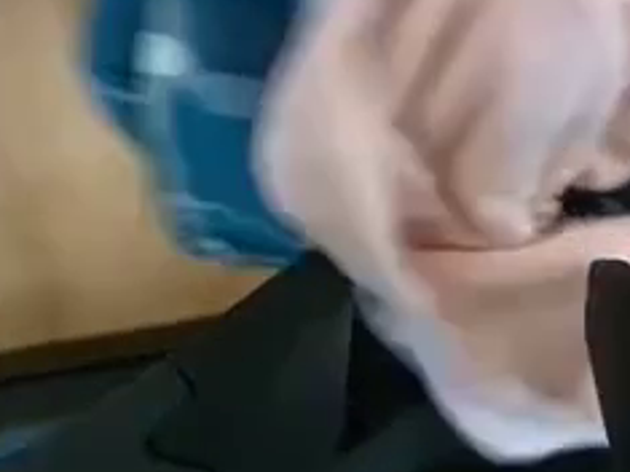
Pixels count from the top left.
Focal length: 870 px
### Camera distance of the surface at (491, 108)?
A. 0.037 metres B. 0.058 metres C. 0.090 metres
C.

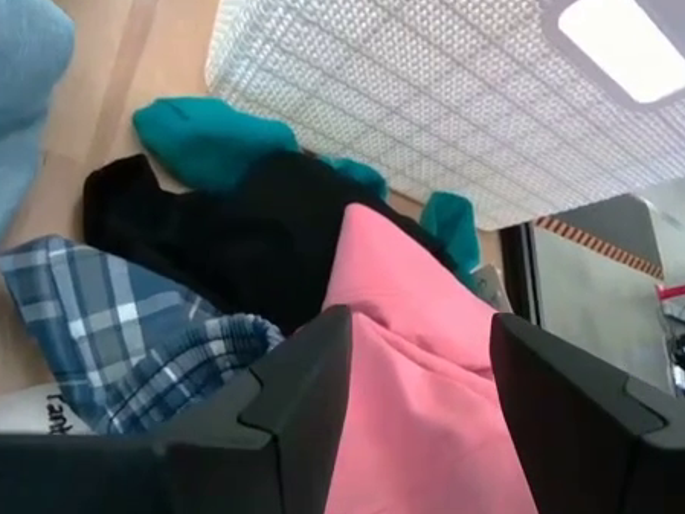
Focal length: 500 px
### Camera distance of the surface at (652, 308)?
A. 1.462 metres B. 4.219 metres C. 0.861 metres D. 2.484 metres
D.

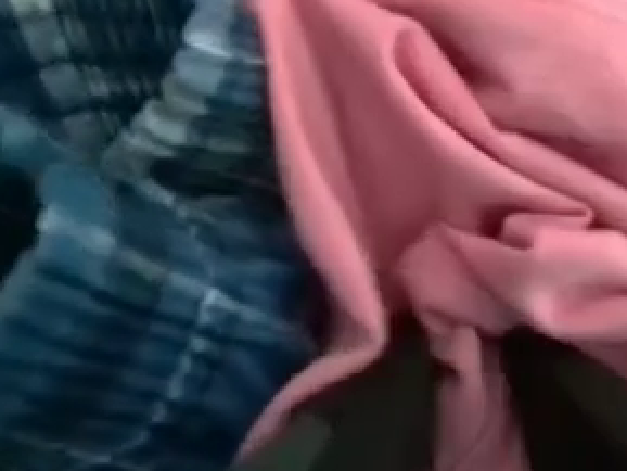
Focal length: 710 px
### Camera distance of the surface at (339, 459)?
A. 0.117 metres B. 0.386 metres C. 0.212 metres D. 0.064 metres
D.

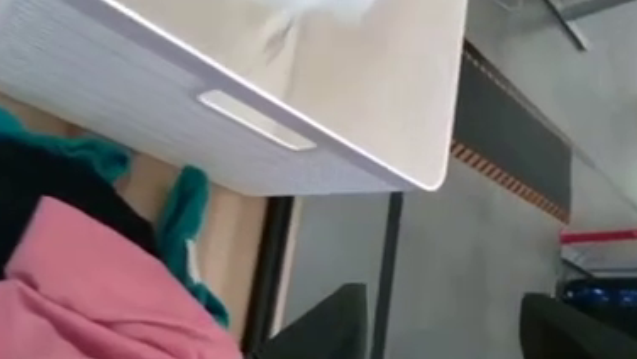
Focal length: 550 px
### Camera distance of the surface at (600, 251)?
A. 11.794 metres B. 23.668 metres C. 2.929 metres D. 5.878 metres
C.

